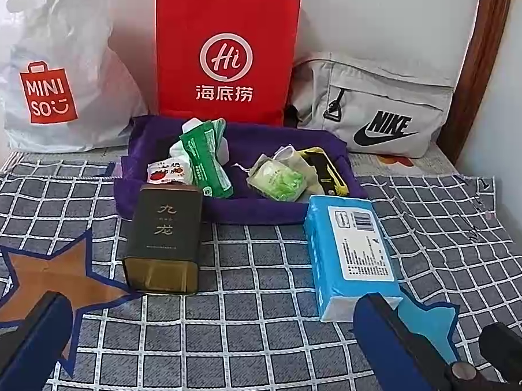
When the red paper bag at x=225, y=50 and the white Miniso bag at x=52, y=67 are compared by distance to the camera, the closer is the white Miniso bag.
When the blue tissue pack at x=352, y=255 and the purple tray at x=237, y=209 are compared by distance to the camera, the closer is the blue tissue pack.
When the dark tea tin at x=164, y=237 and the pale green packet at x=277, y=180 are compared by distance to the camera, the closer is the dark tea tin.
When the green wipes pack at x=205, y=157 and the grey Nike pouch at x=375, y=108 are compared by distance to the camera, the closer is the green wipes pack.
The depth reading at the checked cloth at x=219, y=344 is 0.35 metres.
